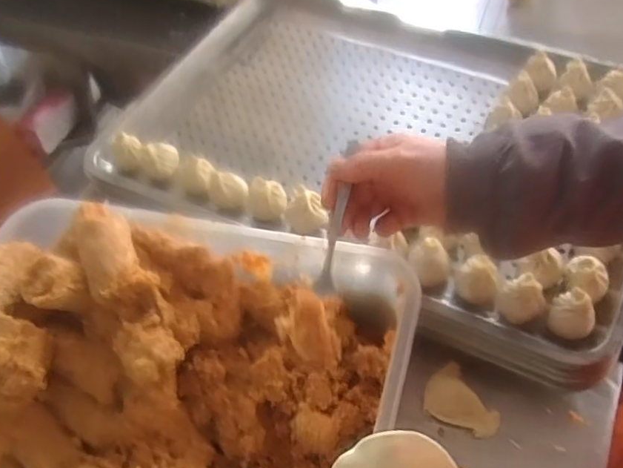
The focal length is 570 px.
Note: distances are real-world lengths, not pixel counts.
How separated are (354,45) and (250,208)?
29.7 cm

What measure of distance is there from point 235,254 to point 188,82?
0.32 metres

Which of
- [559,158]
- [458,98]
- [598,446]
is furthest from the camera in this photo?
[458,98]

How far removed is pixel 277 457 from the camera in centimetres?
49.3

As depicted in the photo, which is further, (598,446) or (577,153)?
(598,446)

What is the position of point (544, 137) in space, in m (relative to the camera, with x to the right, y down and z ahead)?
(0.162, -0.065, 0.390)

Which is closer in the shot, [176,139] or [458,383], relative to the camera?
[458,383]

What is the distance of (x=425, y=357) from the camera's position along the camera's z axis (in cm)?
56.3

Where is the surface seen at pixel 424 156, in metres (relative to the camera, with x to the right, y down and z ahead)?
(0.081, -0.053, 0.404)

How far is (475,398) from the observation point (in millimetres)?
505

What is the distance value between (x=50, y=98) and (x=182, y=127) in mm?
1359

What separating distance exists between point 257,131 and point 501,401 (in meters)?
0.41

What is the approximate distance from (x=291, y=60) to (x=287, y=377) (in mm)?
441

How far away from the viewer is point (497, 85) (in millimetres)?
678

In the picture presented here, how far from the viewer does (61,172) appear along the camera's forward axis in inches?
68.44

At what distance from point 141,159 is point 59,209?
0.11 m

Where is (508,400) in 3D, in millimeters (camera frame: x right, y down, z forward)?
(183, 155, 500)

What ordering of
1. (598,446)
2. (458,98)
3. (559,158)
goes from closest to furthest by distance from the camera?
1. (559,158)
2. (598,446)
3. (458,98)

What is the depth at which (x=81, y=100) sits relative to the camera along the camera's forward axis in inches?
74.71

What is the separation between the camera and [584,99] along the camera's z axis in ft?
2.04

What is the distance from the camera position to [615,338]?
1.464 feet

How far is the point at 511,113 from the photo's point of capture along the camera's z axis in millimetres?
611
